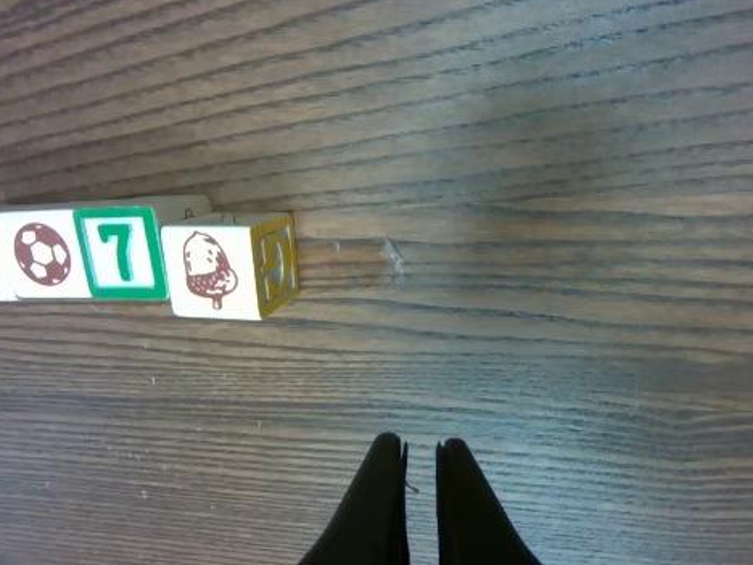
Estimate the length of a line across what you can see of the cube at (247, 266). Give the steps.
True span: about 3.9 cm
Opposite edges: (167, 268), (296, 265)
Apparent span = sqrt((296 - 167)^2 + (268 - 265)^2) = 129 px
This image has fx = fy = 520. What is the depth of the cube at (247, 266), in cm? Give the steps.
Distance from the camera = focal length * true span / apparent span = 520 * 3.9 / 129 = 15.7 cm
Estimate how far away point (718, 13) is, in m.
0.143
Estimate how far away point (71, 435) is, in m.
0.226
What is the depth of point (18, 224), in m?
0.167
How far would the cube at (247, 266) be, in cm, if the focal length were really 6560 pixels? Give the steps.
Distance from the camera = focal length * true span / apparent span = 6560 * 3.9 / 129 = 198.3 cm
